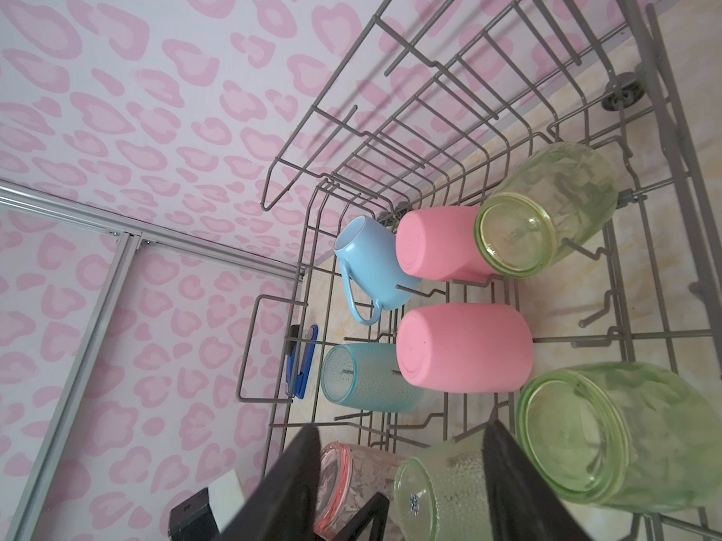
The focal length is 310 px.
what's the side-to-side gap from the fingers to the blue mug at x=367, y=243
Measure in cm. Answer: left: 3.2 centimeters
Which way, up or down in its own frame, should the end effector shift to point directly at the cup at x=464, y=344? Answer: down
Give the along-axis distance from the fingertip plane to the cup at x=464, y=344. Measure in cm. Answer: 13.3 centimeters
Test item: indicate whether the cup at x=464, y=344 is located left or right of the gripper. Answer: right
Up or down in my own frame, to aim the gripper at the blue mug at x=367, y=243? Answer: down
